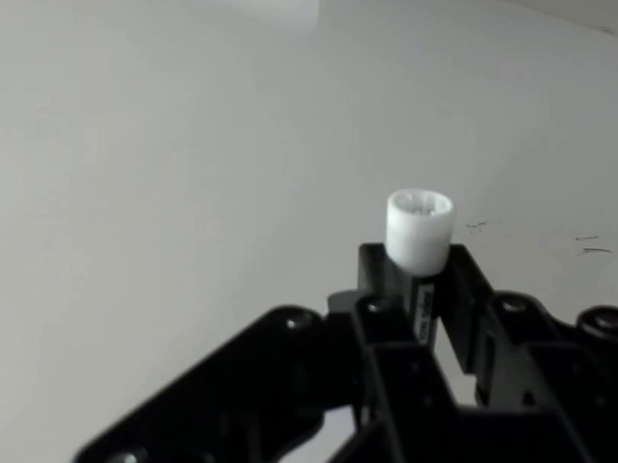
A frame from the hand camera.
### which of the marker @ x=421, y=230 and pixel x=595, y=234 does the camera see from farther away
pixel x=595, y=234

### Is pixel x=382, y=156 further back in the scene than pixel x=39, y=406?
yes

### how far away is pixel x=109, y=113 from the camera in this shot
Give it in cm. Number only.
36

